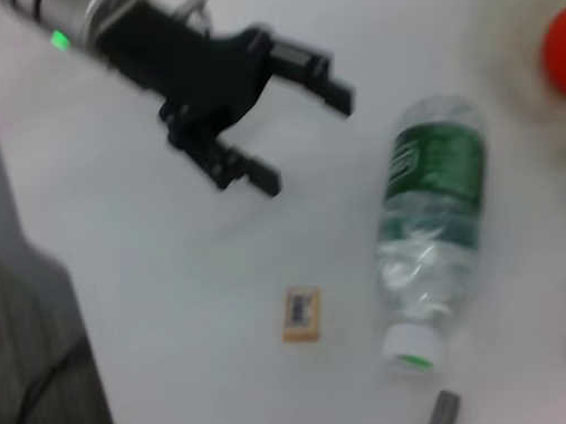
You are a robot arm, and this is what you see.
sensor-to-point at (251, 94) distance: 15 in
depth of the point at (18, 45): 27 in
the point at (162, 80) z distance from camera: 15 in
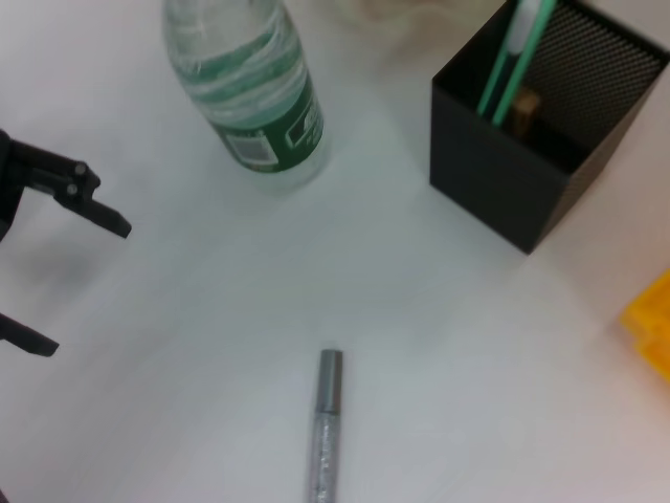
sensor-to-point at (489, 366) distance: 13 in
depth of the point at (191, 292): 15 in
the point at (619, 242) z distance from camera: 14 in
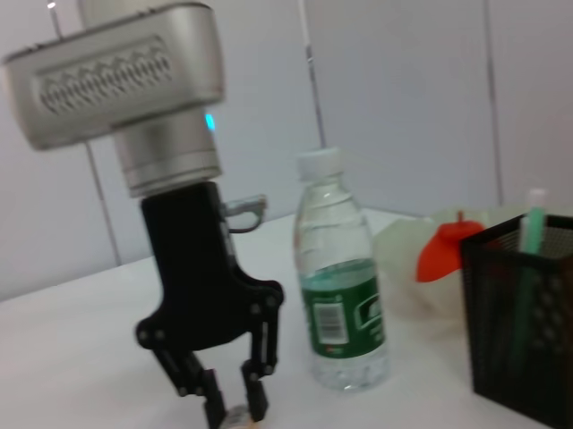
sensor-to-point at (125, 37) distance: 10 in
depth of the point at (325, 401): 16 in
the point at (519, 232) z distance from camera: 15 in
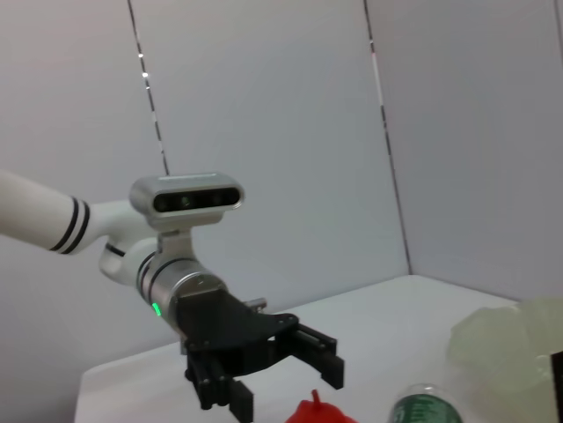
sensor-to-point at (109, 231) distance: 22 in
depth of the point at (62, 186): 32 in
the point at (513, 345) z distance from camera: 21 in
